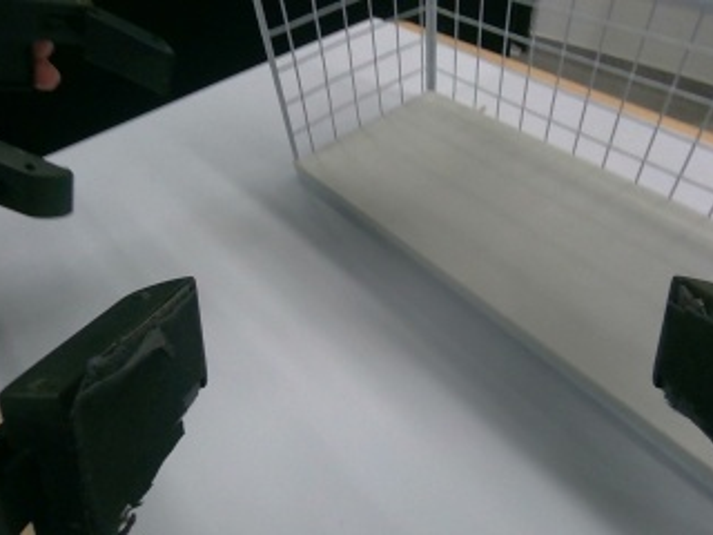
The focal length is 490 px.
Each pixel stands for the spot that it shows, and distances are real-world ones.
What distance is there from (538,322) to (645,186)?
0.16m

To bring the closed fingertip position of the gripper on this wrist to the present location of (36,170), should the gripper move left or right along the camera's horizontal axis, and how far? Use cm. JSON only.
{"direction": "left", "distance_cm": 12.3}

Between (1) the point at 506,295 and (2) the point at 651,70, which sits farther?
(2) the point at 651,70

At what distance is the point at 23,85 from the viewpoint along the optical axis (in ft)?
0.81

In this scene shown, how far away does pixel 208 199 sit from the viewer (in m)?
0.40

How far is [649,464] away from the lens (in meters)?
0.22

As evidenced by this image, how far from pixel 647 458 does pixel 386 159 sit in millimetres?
262

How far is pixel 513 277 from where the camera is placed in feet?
0.94

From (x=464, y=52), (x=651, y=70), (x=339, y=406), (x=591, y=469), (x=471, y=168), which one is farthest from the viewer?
(x=651, y=70)

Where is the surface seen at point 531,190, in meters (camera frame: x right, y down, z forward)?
(0.123, -0.054, 0.334)

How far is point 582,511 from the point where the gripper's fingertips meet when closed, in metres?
0.17

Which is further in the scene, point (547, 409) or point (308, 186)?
point (308, 186)

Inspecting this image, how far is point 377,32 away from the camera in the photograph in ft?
1.86

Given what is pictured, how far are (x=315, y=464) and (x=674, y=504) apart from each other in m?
0.17

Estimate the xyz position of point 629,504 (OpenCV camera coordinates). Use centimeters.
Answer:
(12.4, 10.8, 21.2)

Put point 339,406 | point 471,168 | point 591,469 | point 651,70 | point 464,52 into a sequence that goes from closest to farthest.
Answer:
point 591,469 < point 339,406 < point 471,168 < point 464,52 < point 651,70

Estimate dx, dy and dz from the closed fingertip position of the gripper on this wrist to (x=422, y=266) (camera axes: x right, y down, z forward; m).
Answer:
(0.028, -0.007, 0.212)

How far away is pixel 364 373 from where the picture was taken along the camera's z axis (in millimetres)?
276

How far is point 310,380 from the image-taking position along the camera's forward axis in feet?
0.91

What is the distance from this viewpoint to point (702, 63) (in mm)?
1411

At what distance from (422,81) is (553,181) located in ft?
0.61

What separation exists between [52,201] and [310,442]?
0.529 feet

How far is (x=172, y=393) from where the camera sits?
8.0cm

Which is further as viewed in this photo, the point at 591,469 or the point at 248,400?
the point at 248,400

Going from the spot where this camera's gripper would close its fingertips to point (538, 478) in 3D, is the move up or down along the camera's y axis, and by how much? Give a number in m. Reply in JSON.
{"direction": "down", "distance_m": 0.094}

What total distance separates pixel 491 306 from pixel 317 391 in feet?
0.36

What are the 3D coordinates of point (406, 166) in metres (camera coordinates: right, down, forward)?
(0.039, -0.078, 0.370)
